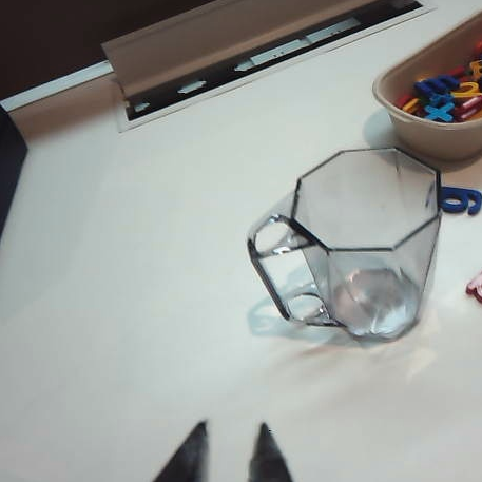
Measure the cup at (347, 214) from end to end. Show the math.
True size ≈ 11.1 cm
Edges: (322, 325), (362, 150)
Apparent size = sqrt((362 - 322)^2 + (325 - 150)^2) = 180 px
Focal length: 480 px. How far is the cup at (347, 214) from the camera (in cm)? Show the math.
Distance from the camera = focal length * true size / apparent size = 480 * 11.1 / 180 = 29.6 cm
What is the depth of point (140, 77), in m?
0.608
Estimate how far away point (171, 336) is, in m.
0.345
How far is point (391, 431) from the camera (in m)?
0.270
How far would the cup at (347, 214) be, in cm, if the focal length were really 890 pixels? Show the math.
Distance from the camera = focal length * true size / apparent size = 890 * 11.1 / 180 = 54.9 cm
